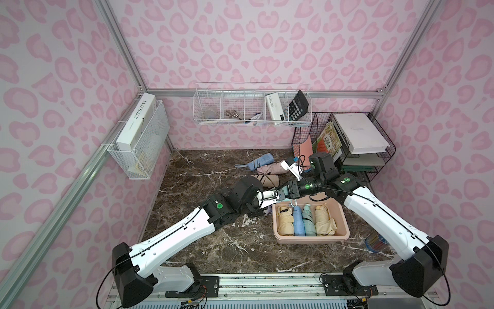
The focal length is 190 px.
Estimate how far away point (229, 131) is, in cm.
117.8
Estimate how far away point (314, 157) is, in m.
0.593
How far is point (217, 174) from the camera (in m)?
1.110
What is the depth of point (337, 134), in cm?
99.0
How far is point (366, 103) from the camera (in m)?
1.040
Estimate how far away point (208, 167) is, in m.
1.144
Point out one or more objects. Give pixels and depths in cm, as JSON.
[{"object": "black wire desk organizer", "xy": [365, 167], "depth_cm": 99.2}, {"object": "black calculator", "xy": [297, 107], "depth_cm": 93.6}, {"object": "small white box", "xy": [274, 103], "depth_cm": 92.9}, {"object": "white paper stack", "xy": [361, 136], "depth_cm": 94.3}]
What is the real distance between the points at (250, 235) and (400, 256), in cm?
57.7
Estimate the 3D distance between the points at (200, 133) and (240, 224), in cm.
60.9
